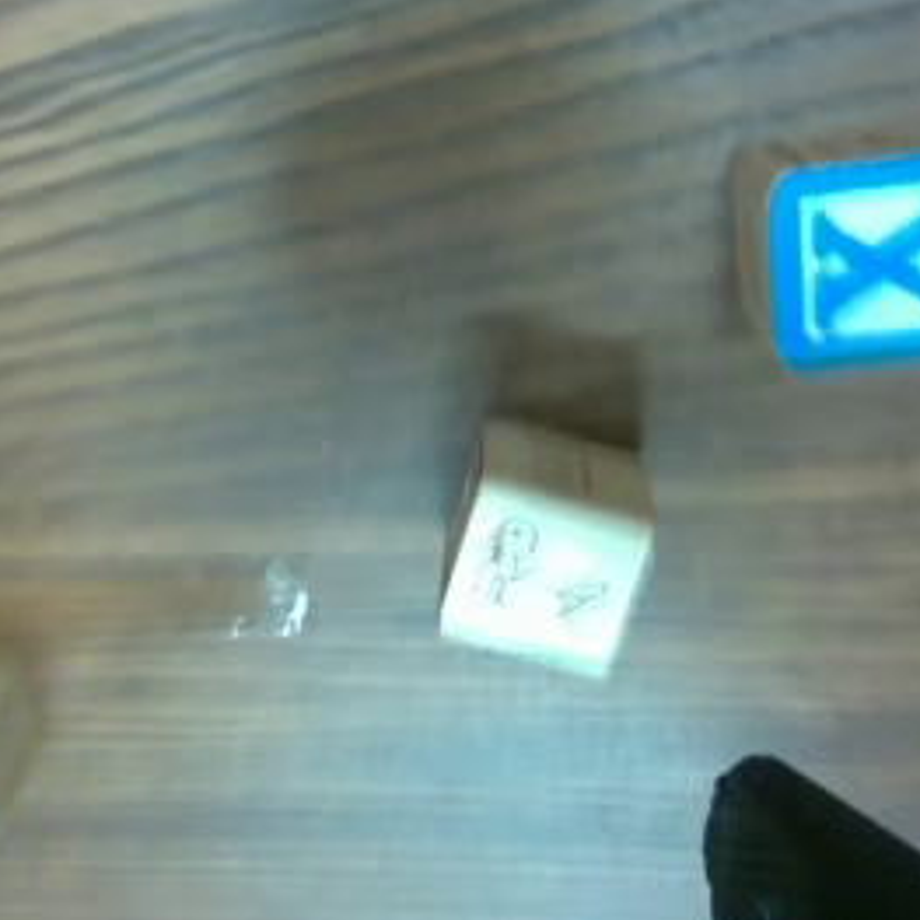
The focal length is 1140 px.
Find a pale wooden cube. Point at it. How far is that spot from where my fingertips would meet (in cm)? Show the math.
Where the fingertips would meet: at (309, 811), depth ≈ 9.5 cm
Pale wooden cube: at (550, 550), depth ≈ 18.7 cm
Forward = object depth − fingertip depth = 18.7 − 9.5 = 9.2 cm
Right of the fingertips ≈ 4.0 cm
Down from the fingertips ≈ -0.9 cm
Distance = √(forward² + right² + down²) = √(9.2² + 4.0² + (-0.9)²) = 10.1 cm
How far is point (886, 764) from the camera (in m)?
0.225
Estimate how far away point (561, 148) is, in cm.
19.3
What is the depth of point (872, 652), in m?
0.217
